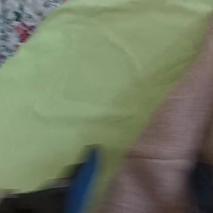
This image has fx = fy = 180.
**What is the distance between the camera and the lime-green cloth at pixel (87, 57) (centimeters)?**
18.4 cm

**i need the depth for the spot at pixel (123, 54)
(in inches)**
6.6 in

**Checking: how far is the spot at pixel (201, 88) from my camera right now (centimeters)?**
12.3 cm

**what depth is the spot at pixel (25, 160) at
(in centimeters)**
17.0 cm

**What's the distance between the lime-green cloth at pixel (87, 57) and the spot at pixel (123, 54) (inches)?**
1.6 in

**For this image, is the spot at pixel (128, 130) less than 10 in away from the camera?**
yep

